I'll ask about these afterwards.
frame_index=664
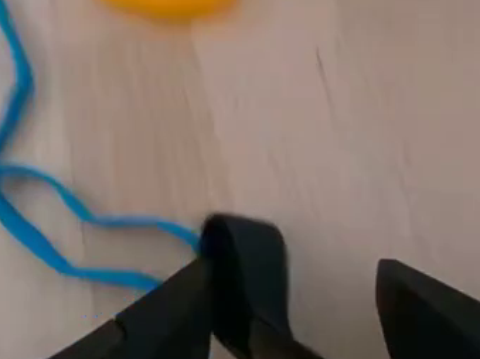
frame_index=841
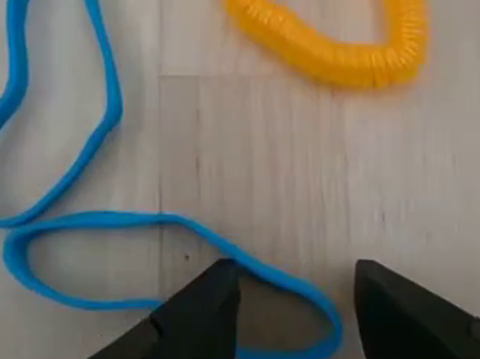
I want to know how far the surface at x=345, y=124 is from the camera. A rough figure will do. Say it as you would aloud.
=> Eleven centimetres.
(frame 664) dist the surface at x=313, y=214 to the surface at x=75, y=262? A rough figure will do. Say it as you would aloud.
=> Seven centimetres.
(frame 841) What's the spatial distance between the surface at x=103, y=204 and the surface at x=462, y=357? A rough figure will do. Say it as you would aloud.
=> Eight centimetres.
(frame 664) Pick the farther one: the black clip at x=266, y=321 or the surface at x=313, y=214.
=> The surface at x=313, y=214.
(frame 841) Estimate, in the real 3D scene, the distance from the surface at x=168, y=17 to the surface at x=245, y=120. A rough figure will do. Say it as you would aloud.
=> Three centimetres.
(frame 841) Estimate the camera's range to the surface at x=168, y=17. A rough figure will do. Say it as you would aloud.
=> Eleven centimetres.
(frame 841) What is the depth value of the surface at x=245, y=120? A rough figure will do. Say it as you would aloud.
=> Eleven centimetres.
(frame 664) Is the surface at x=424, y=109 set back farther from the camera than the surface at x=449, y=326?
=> Yes.
